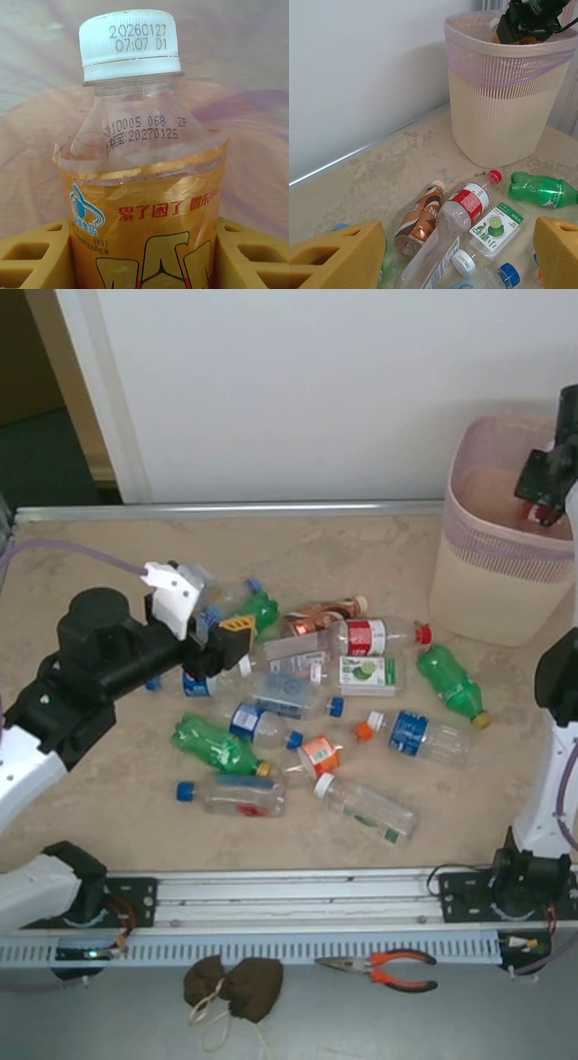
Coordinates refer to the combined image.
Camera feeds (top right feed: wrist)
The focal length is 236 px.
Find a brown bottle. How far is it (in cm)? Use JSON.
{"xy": [418, 220], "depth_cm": 39.3}
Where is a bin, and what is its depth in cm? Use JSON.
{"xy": [506, 114], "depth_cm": 46.7}
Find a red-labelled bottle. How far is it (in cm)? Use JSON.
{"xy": [469, 204], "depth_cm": 41.4}
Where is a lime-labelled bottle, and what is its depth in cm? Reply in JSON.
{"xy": [498, 226], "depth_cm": 41.1}
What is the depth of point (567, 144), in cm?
66.5
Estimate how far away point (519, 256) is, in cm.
40.9
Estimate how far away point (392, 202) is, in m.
0.495
